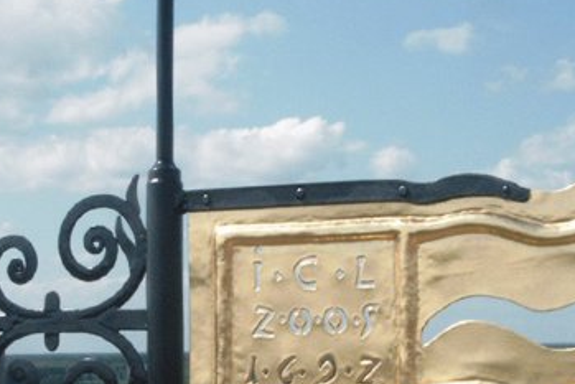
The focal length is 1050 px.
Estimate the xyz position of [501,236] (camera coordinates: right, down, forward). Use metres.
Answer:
(0.38, 0.08, 1.89)

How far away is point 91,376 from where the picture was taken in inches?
92.7

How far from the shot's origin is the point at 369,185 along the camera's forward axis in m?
1.99

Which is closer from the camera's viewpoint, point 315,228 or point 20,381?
point 315,228

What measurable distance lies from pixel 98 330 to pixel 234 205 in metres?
0.45

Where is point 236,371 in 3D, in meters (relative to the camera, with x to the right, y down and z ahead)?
(-0.10, 0.35, 2.04)

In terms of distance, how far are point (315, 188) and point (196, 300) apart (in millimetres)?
328

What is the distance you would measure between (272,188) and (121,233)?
39cm

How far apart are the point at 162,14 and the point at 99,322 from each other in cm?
67

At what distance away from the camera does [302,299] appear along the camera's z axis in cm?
201

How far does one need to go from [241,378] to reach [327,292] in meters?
0.24

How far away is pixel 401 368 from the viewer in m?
1.91

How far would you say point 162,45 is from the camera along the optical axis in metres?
2.17

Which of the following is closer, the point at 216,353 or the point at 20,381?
the point at 216,353

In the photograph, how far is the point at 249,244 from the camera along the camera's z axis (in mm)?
2061

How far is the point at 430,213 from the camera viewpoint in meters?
1.94

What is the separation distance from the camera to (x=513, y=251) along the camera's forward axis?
1.88 m

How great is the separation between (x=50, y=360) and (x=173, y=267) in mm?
1055

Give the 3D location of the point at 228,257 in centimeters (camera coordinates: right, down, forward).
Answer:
(-12, 13, 208)

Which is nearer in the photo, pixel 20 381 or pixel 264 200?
pixel 264 200

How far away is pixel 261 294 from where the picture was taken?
6.69 ft
